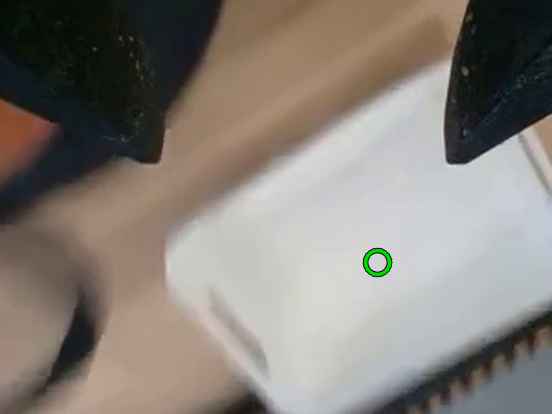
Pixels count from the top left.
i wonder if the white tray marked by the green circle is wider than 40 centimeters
no

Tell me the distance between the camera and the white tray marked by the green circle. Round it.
38 centimeters

